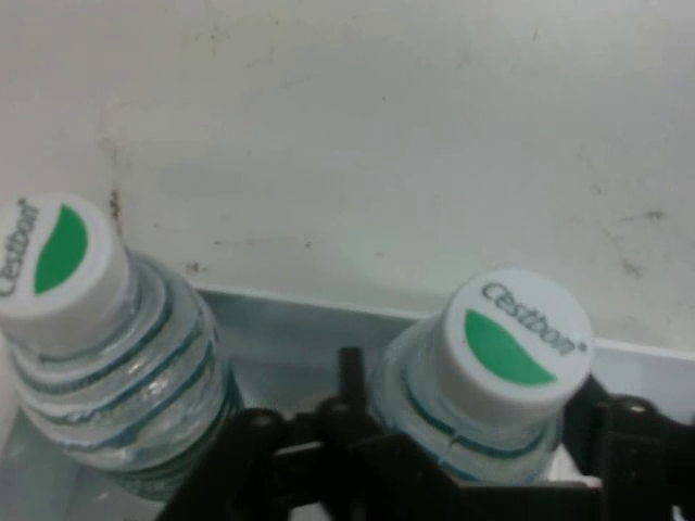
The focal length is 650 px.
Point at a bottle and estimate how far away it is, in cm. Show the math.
Pixel: (124, 380)
Opposite edges: (30, 420), (159, 263)
Size in the image = √((159 − 30)² + (420 − 263)²) = 203 px
True size ≈ 5.5 cm
Depth = focal length × true size ÷ size in the image = 650 × 5.5 ÷ 203 = 17.6 cm
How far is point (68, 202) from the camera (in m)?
0.147
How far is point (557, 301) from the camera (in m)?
0.145
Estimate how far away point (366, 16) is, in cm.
44.6
